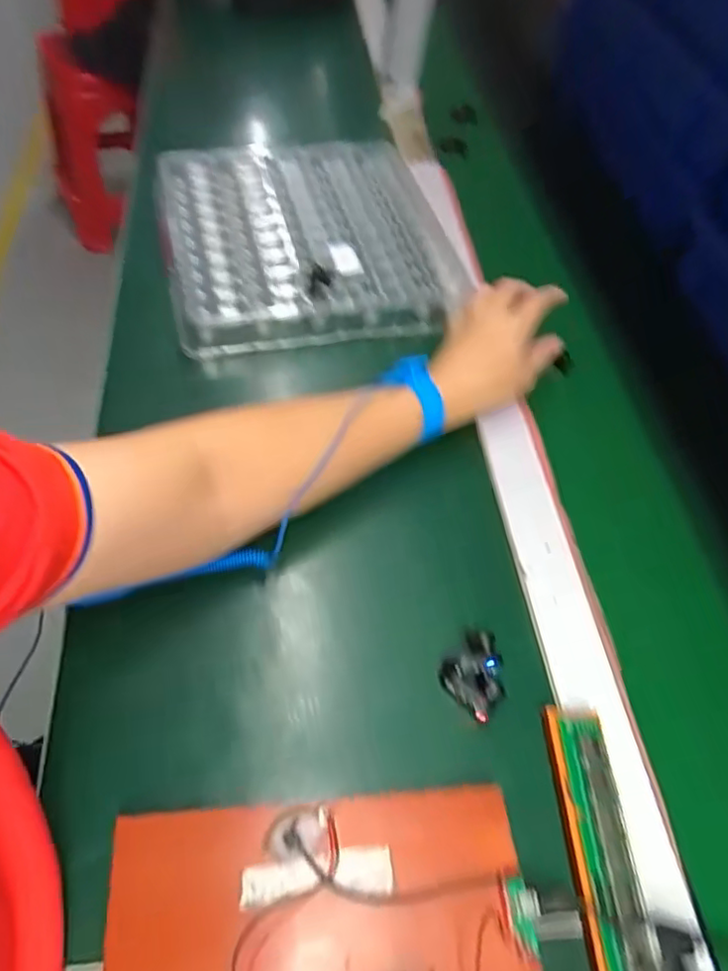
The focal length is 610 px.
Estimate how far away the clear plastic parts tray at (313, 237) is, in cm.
59.0
